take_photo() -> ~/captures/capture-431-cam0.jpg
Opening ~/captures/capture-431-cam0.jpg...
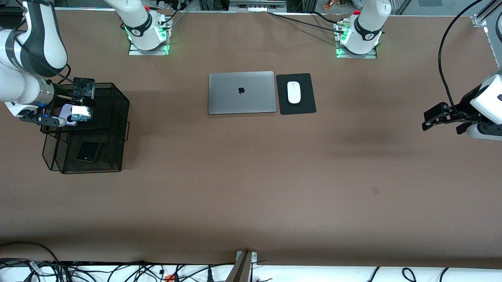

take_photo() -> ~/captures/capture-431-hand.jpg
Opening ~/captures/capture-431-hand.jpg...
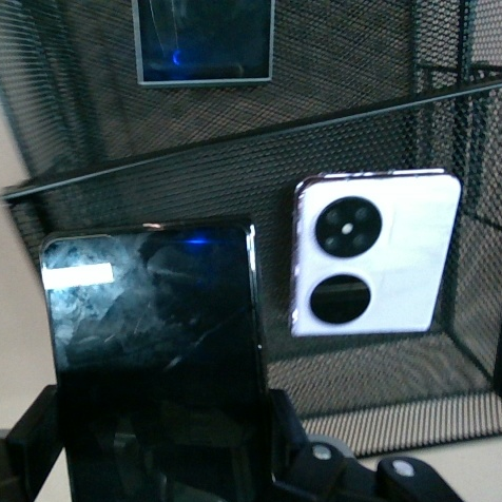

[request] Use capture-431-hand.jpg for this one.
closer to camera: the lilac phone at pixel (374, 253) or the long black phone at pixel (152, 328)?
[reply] the long black phone
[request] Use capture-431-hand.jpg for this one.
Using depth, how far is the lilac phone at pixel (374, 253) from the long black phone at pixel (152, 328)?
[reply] 4.8 inches
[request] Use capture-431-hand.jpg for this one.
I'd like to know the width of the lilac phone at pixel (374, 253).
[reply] 3.0 inches
